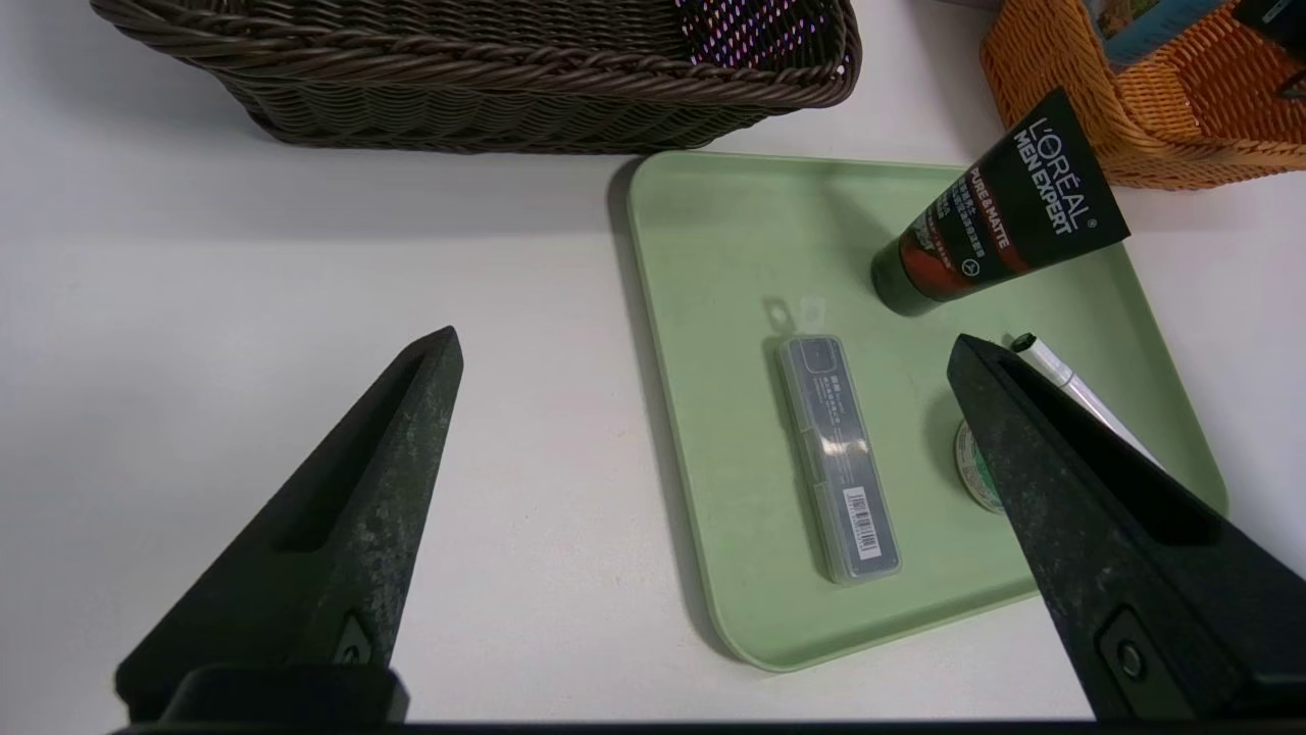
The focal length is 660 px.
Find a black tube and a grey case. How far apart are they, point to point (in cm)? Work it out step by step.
Black tube: at (1006, 210), depth ≈ 31.9 cm
Grey case: at (836, 455), depth ≈ 32.7 cm
Difference in the image plane ≈ 14.5 cm
Depth difference = 32.7 - 31.9 = 0.8 cm
Total distance = √(difference in the image plane² + depth difference²) = √(14.5² + 0.8²) = 14.5 cm
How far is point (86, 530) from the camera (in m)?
0.23
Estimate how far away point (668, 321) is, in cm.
33.7
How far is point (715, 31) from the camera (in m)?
0.37
